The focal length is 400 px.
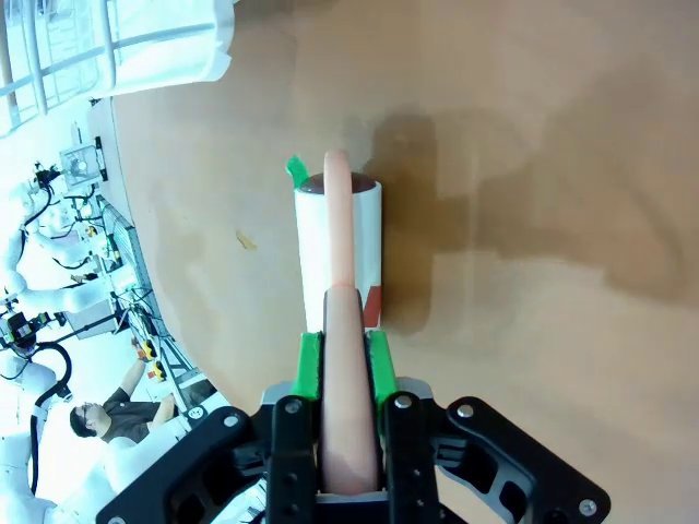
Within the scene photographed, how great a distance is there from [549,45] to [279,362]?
0.395 m

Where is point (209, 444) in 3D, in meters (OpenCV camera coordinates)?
(-0.038, 0.048, 0.096)

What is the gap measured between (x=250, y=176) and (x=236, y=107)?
0.208ft

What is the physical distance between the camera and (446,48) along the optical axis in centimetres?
16.1

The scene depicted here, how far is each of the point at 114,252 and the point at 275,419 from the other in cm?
251.5

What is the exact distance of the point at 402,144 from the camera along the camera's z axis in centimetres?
20.4

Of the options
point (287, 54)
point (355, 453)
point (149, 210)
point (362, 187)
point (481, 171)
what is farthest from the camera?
point (149, 210)

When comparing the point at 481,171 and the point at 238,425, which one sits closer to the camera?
the point at 238,425

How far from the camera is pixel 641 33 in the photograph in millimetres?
95

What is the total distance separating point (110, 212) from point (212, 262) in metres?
1.931

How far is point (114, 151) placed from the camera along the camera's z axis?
1.556 m

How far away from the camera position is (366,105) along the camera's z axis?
0.693ft

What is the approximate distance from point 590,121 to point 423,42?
8.8 cm

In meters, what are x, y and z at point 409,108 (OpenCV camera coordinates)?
(0.031, -0.083, 0.191)

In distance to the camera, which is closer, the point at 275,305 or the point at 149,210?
the point at 275,305

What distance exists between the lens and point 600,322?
5.96 inches

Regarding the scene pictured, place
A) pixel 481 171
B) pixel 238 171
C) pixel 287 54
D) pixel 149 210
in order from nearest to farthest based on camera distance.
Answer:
pixel 481 171 → pixel 287 54 → pixel 238 171 → pixel 149 210

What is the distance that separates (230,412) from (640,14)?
193 millimetres

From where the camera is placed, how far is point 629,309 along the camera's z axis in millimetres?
139

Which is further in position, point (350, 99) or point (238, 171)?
point (238, 171)

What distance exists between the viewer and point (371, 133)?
0.217 m

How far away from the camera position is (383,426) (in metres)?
0.107

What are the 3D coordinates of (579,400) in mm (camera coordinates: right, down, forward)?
(117, 67, 170)
